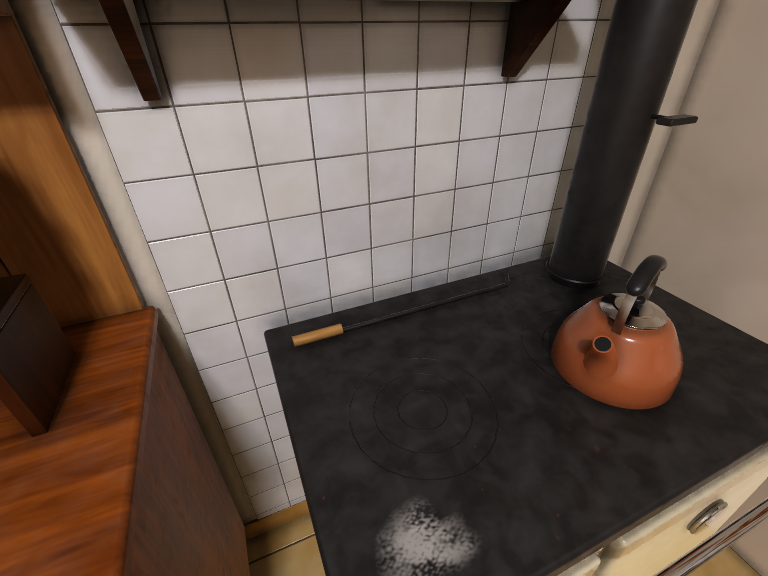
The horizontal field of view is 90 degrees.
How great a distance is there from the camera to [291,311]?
85.2 cm

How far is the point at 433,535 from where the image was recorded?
0.467 metres

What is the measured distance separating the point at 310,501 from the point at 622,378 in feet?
1.634

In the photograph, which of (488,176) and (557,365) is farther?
(488,176)

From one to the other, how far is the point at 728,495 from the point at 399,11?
1.003m

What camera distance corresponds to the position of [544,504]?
49.6 centimetres

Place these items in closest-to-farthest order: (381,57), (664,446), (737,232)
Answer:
(664,446), (381,57), (737,232)

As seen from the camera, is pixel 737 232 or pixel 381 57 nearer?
pixel 381 57

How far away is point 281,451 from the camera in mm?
1074

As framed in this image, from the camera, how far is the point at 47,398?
499 millimetres

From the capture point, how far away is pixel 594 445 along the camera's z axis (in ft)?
1.855

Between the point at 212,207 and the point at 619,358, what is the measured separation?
72.1 cm

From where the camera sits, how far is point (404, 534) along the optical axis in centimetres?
46.9

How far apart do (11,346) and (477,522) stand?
0.604 meters

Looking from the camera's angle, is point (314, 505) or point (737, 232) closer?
point (314, 505)

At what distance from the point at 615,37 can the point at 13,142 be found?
95.5 centimetres

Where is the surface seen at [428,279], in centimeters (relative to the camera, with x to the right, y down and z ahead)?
(11.3, -2.2, 96.8)

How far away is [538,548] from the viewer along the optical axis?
45.4cm

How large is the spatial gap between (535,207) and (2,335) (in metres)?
1.034

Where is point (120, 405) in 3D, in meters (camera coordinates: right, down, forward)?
(-0.357, 0.159, 0.518)

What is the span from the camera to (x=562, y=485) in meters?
0.516

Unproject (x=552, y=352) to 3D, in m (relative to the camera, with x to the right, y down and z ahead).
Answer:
(0.314, 0.120, 0.712)

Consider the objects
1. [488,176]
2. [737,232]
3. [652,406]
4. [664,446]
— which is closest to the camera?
[664,446]
